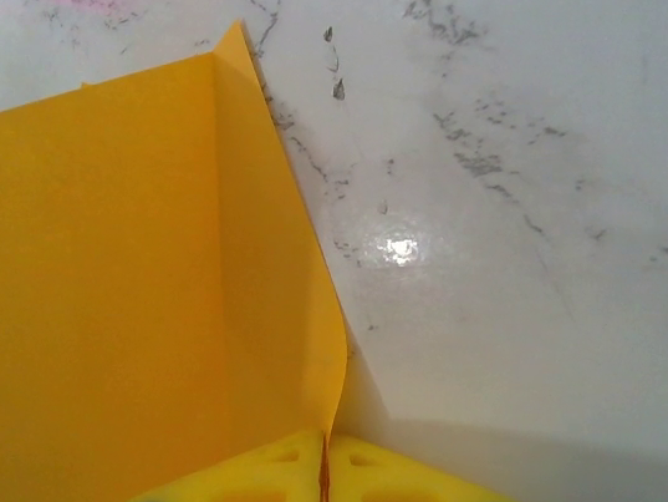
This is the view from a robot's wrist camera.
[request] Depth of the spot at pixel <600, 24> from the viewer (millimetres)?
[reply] Maybe 61mm.
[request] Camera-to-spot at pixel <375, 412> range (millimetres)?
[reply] The camera is 87mm from the spot at pixel <375, 412>.
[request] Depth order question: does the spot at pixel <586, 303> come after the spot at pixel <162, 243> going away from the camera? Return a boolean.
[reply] False
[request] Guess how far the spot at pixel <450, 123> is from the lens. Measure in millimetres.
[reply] Approximately 74mm.
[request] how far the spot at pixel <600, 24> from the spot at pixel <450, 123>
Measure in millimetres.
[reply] Just about 22mm.
